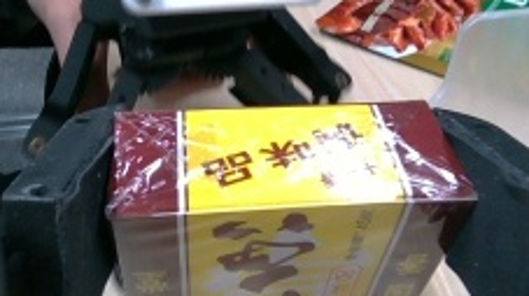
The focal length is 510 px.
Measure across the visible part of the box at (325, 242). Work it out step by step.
True size ≈ 5.4 cm
Edge pixels: (116, 251), (454, 237)
Apparent size = √((454 - 116)² + (251 - 237)²) = 338 px
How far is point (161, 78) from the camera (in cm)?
20.4
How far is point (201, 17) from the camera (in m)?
0.19
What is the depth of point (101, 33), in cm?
19.6
